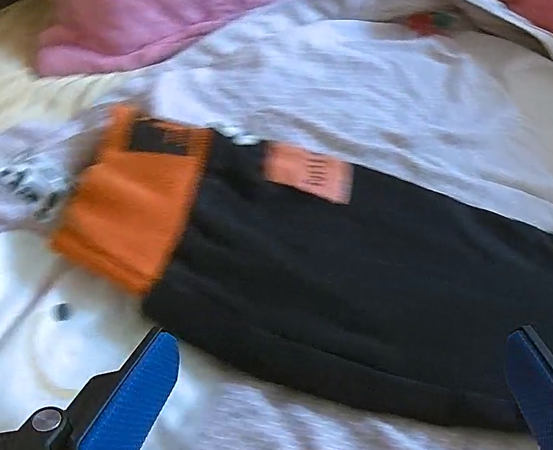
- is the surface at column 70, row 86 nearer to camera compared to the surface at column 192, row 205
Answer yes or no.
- No.
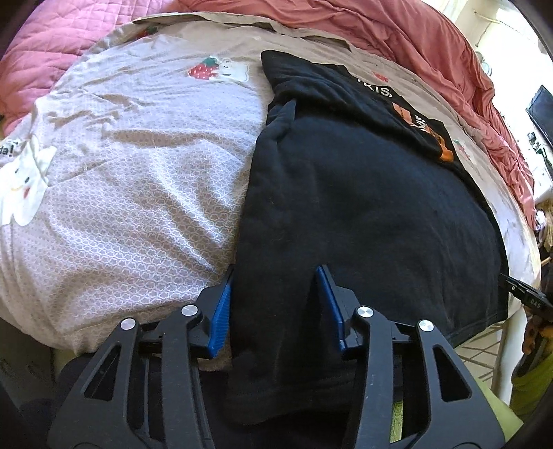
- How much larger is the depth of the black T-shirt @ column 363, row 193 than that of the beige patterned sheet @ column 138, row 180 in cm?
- 3.3 cm.
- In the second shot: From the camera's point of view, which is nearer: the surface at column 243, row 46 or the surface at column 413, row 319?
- The surface at column 413, row 319.
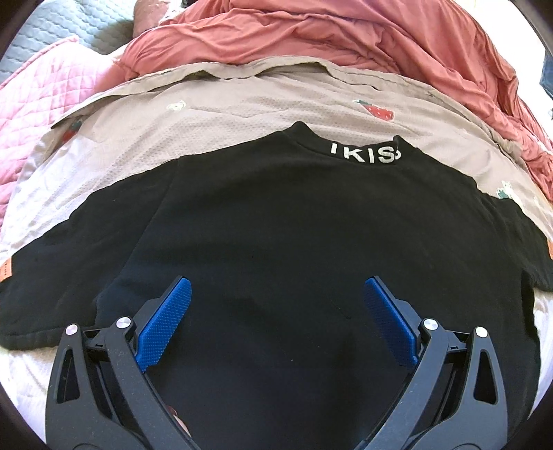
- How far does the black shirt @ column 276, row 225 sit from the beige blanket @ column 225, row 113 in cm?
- 18.8 cm.
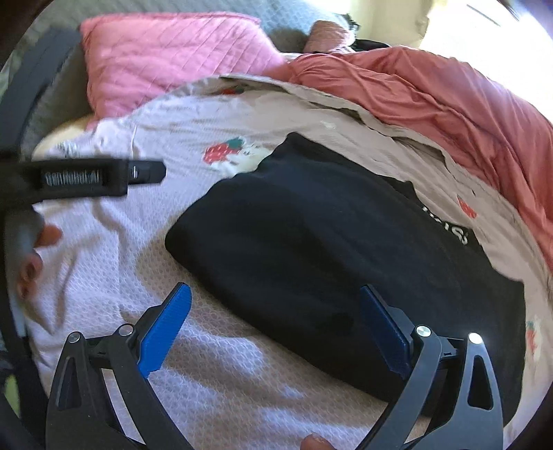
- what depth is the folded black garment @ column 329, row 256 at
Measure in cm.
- 14.1 cm.
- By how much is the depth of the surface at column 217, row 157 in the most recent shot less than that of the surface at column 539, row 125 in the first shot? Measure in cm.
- 6.8 cm.
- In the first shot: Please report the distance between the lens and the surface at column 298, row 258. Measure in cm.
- 18.2 cm.
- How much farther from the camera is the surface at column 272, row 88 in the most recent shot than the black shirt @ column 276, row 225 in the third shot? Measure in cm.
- 27.6 cm.
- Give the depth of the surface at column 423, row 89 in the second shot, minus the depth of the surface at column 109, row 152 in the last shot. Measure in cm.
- 24.2 cm.
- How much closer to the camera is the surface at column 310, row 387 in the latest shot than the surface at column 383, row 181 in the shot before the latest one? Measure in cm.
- 8.8 cm.
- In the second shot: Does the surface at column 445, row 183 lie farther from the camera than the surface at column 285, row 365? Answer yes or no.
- Yes.
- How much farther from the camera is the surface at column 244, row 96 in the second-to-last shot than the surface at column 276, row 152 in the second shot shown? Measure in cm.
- 13.7 cm.
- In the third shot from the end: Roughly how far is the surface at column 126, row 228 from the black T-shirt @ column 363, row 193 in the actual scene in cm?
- 16.3 cm.
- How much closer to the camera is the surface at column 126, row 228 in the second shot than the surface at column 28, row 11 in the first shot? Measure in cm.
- 21.7 cm.
